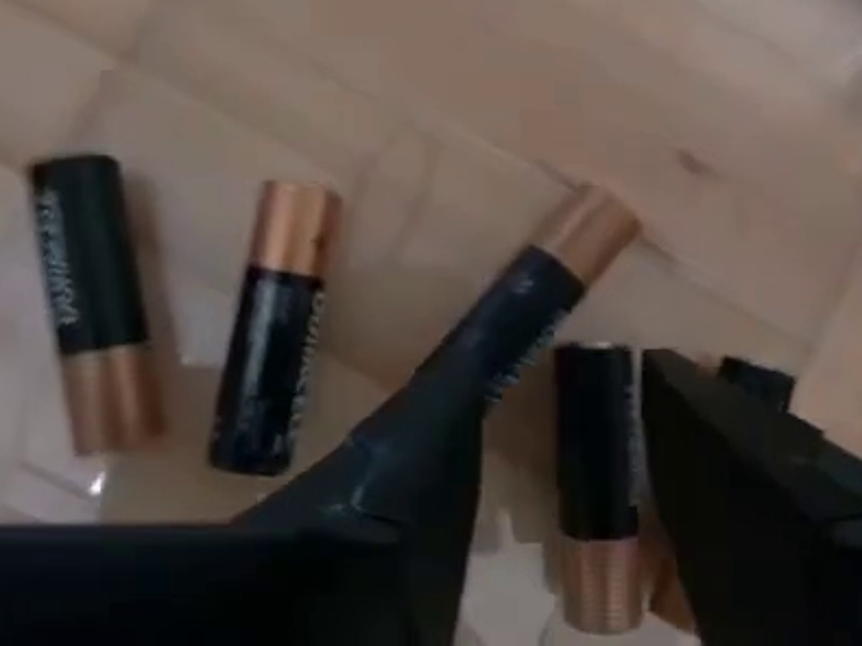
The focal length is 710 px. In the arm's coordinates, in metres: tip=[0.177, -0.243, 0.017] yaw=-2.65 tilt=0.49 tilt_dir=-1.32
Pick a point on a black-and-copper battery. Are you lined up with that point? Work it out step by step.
Black-and-copper battery: pixel (537, 306)
Where the gripper would land: (541, 374)
Gap right in the image ≈ -0.001 m
Gap up in the image ≈ 0.011 m
Image right, in the arm's axes = (cos(yaw), sin(yaw)) = (cos(-2.65), sin(-2.65)) = (-0.882, -0.472)
Image up, in the arm's axes = (-sin(yaw), cos(yaw)) = (0.472, -0.882)
Move = gap right × image right + gap up × image up = -0.001 × (-0.882, -0.472) + 0.011 × (0.472, -0.882) = (0.006, -0.009) m
Goal = tip + move = (0.177, -0.243) + (0.006, -0.009) = (0.183, -0.252) m
Distance to move = √(0.006² + (-0.009)²) = 0.011 m
Lined up (within 0.02 m)? 0.011 < 0.02, so yes
